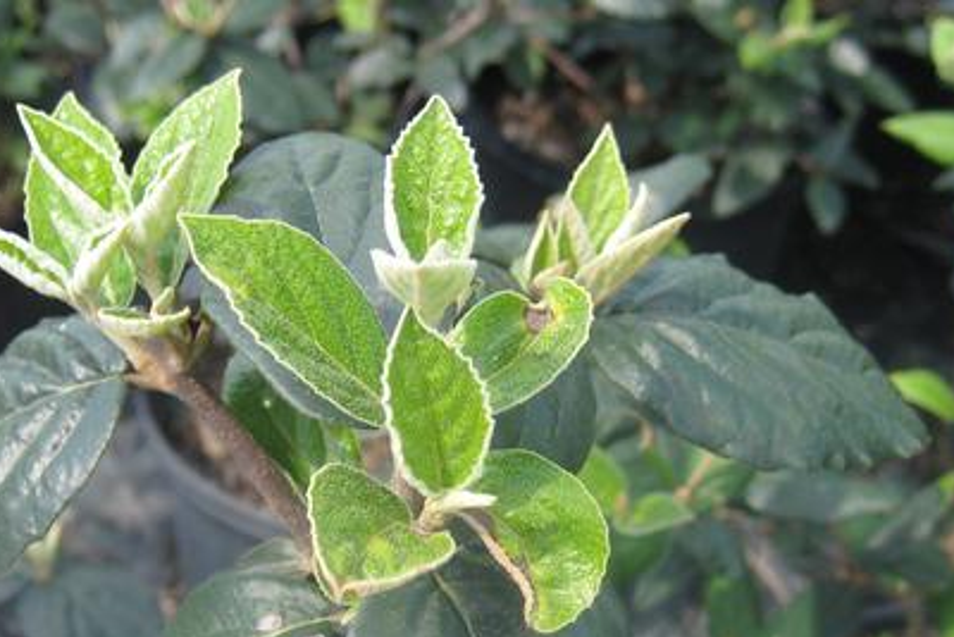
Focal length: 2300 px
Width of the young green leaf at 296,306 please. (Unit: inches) 0.8
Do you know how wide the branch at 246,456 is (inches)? 0.2
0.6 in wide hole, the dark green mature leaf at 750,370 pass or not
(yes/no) no
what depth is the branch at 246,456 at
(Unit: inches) 18.4
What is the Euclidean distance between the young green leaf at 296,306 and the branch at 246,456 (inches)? 2.2
